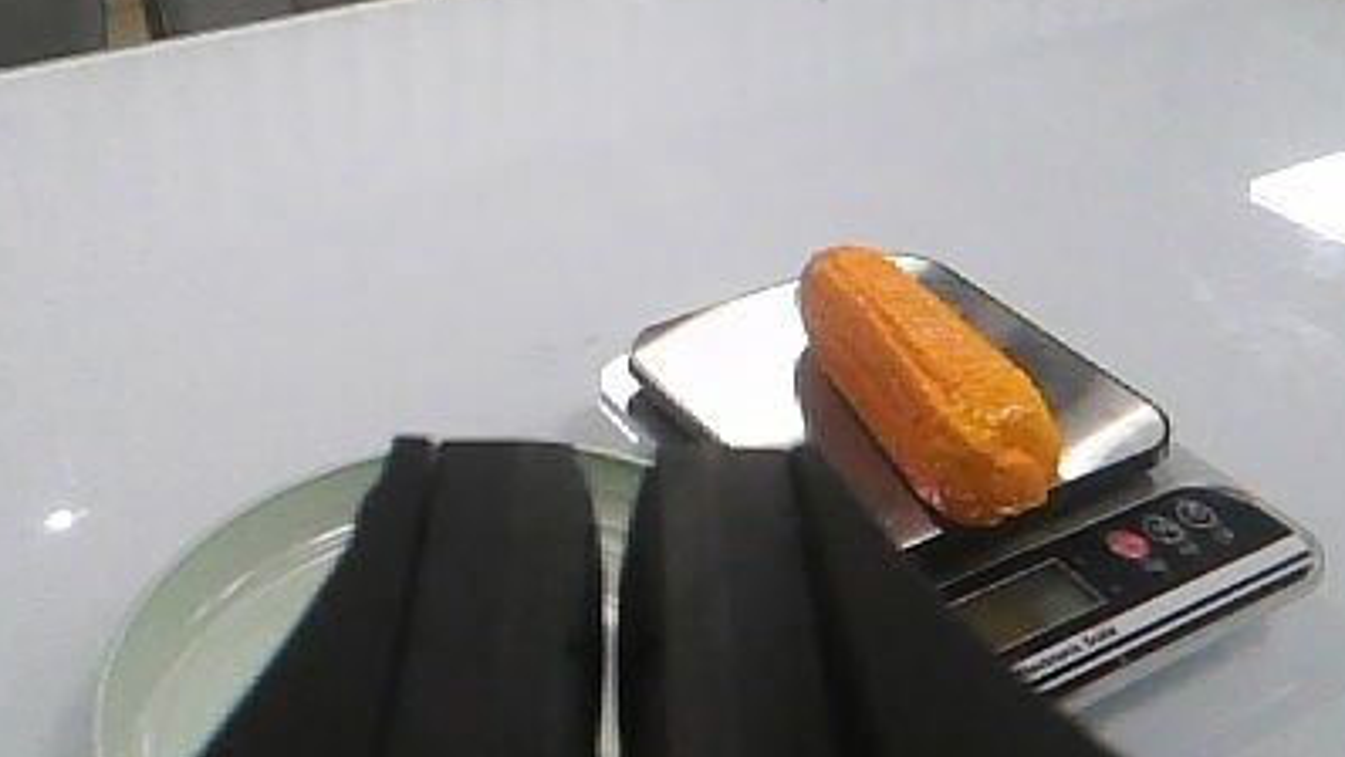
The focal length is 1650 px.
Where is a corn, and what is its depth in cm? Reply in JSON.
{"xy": [944, 400], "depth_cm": 47.7}
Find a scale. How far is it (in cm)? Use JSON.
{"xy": [1147, 559], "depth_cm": 49.5}
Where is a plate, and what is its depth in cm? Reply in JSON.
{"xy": [217, 616], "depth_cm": 48.0}
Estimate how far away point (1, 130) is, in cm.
82.3
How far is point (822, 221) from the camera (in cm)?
73.8
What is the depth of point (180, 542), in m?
0.537
